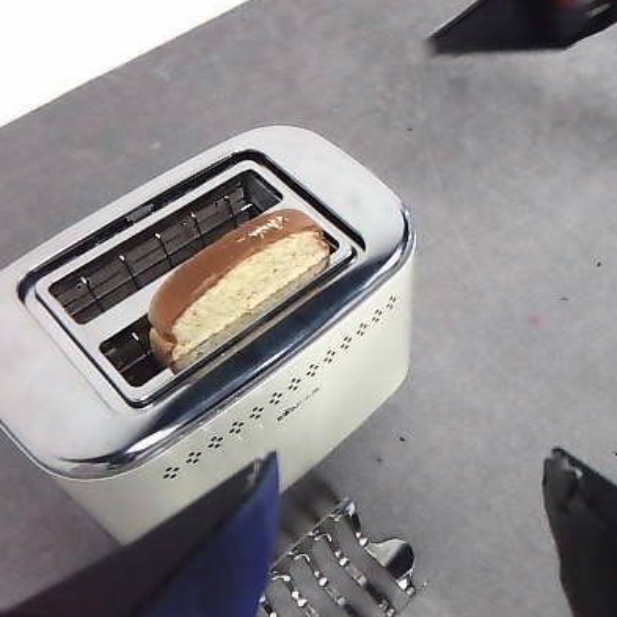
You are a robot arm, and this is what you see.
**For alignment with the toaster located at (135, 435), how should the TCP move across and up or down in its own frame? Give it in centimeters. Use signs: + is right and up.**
(-13.8, -10.2)

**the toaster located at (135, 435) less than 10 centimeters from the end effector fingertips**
No

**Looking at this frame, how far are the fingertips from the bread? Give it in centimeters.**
25.6

